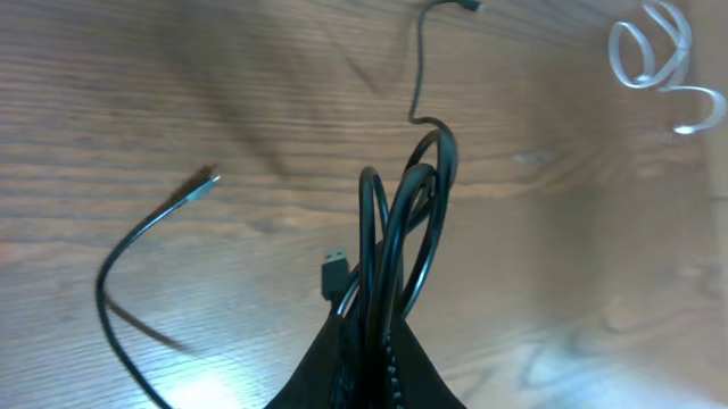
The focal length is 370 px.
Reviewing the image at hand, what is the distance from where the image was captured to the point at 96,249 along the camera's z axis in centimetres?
23.7

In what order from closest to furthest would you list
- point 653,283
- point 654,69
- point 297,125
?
point 297,125, point 653,283, point 654,69

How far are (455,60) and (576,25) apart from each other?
0.25 metres

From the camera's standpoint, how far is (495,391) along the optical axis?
400 mm

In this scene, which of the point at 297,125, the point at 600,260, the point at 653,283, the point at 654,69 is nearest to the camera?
the point at 297,125

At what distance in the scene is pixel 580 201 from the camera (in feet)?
1.62

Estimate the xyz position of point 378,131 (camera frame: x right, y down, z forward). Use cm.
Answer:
(1.1, -6.9, 34.6)

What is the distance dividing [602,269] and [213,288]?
0.50 metres

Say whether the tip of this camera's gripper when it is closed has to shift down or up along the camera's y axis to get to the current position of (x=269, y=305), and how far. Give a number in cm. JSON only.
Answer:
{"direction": "down", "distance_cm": 4.5}

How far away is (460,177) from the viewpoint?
39.2 centimetres

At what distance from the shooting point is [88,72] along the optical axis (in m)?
0.24

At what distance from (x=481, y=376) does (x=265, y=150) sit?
0.32 meters

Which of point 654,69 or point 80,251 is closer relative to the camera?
point 80,251

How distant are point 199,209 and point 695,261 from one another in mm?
812

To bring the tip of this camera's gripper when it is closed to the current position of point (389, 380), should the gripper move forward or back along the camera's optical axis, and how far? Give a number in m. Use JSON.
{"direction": "back", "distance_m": 0.024}

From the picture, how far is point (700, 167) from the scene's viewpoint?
2.241 ft

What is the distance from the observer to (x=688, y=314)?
626mm

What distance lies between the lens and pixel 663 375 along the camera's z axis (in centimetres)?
57.4

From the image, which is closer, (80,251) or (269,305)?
(80,251)

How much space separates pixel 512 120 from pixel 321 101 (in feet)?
0.80

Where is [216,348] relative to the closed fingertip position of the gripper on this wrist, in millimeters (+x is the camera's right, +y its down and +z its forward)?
(-109, 71, 173)

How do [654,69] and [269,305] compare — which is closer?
[269,305]

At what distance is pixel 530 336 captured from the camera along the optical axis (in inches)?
17.01

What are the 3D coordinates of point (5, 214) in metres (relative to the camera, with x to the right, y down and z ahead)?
(-0.215, 0.005, 0.217)

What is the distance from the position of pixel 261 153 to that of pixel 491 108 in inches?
10.67

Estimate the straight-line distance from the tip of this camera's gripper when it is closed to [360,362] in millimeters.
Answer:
14

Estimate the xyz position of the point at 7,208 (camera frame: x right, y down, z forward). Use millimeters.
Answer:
(-214, 2, 218)
